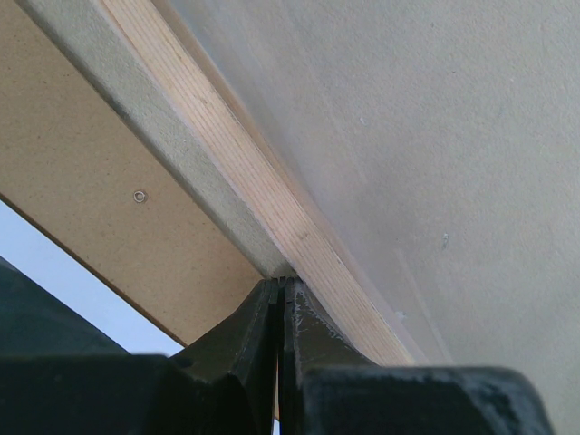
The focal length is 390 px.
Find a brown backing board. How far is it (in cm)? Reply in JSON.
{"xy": [9, 109], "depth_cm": 13.1}
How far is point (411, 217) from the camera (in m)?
0.155
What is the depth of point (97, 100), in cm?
13.2
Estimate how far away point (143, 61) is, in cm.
12.2
